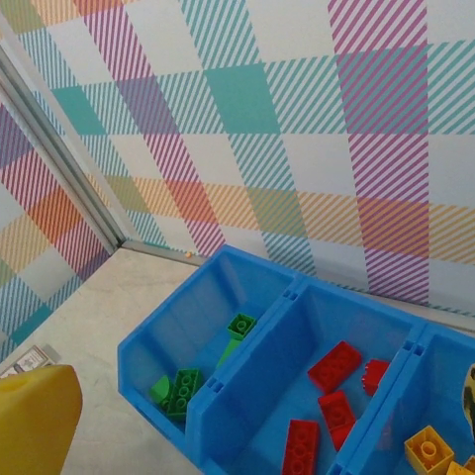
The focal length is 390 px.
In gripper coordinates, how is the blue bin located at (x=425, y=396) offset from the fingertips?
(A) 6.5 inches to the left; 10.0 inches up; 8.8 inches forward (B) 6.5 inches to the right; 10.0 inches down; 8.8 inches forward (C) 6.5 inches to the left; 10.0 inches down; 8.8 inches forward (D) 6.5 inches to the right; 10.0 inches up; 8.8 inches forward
B

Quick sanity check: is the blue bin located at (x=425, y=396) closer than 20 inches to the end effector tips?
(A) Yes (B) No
A

